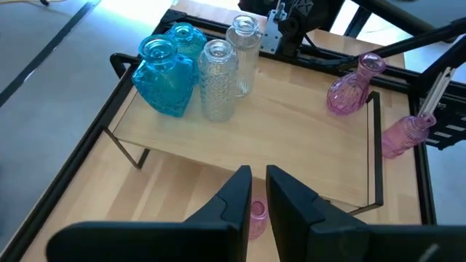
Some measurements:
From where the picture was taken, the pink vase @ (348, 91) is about 15.0 inches away.
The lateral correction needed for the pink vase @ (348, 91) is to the right.
